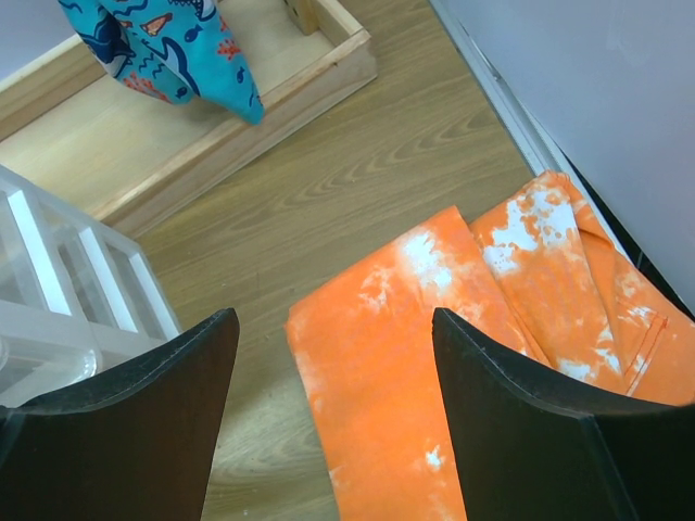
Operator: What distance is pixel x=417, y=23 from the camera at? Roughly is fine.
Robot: 47 cm
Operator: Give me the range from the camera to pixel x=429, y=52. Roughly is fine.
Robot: 45 cm
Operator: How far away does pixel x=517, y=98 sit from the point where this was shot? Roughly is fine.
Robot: 47 cm
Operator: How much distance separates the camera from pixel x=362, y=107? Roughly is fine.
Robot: 44 cm
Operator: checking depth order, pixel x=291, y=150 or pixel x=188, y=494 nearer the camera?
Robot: pixel x=188, y=494
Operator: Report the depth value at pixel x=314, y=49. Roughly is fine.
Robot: 47 cm
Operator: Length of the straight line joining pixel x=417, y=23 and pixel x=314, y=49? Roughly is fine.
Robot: 12 cm
